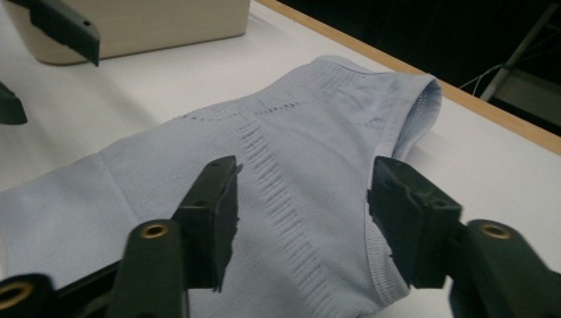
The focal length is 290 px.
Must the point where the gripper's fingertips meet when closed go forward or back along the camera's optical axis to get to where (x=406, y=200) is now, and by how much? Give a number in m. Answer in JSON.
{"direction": "back", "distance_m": 0.036}

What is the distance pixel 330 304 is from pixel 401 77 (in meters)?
0.20

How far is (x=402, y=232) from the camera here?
0.08m

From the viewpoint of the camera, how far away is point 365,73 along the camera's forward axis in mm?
256

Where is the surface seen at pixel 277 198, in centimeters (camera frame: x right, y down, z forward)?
(-0.2, 2.1, 15.7)

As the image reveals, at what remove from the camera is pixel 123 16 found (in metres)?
0.28

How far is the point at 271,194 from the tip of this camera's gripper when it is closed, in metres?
0.05

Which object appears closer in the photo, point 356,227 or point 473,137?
point 356,227

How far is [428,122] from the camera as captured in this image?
9.40 inches

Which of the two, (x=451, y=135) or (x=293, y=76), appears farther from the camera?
(x=451, y=135)

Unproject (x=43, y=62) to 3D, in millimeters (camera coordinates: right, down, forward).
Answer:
(-230, -93, 277)

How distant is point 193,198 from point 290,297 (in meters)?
0.08

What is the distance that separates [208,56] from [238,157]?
8.55 inches

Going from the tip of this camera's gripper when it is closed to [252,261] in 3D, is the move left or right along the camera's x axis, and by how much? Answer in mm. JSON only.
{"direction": "left", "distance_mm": 22}

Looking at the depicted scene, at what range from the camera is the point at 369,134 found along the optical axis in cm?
22.5

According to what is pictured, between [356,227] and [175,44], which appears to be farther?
[175,44]

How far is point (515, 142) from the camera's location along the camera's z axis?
0.980 feet

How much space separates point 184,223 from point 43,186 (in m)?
0.15

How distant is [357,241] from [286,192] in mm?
45

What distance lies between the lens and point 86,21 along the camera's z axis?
0.17m

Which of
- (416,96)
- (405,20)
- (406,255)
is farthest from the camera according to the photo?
(405,20)

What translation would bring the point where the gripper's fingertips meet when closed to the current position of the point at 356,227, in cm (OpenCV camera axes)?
(3.2, 3.0, 4.2)

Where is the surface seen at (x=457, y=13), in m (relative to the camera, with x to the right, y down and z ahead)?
(0.922, -0.753, 1.485)

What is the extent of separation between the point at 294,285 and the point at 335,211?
4.5 cm

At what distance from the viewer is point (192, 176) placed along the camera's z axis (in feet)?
0.51

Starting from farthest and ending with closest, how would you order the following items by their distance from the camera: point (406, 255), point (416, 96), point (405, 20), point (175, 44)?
1. point (405, 20)
2. point (175, 44)
3. point (416, 96)
4. point (406, 255)

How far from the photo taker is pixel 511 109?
141.3 centimetres
